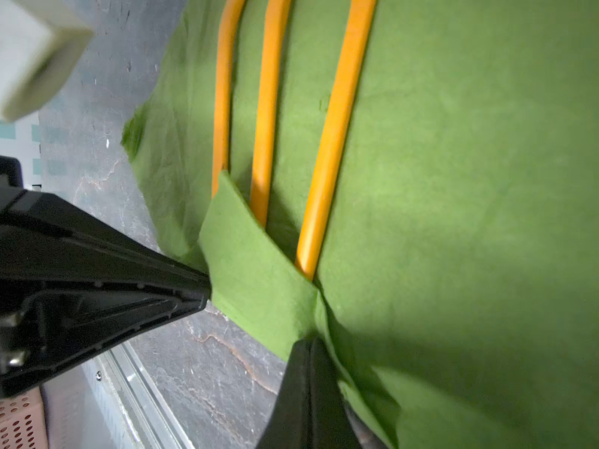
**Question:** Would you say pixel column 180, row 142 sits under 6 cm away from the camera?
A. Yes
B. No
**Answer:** B

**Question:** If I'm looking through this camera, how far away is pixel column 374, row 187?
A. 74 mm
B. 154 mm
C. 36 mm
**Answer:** A

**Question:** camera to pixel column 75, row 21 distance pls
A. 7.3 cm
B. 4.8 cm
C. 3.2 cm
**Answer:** A

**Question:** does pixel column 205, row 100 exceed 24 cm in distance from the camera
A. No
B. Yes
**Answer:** A

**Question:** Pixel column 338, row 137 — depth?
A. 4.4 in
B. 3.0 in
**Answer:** B

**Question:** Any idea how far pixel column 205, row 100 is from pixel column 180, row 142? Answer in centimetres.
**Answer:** 3.0 cm

